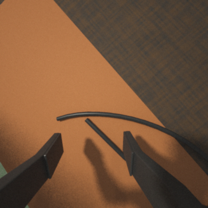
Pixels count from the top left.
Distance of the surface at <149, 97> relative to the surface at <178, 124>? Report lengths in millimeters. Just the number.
49

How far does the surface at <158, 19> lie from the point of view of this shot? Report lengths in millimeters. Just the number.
140

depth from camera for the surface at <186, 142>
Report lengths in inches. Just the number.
4.9

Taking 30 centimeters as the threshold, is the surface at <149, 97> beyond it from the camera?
No.

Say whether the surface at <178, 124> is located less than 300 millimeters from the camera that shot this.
Yes.

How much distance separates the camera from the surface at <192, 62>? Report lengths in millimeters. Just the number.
133

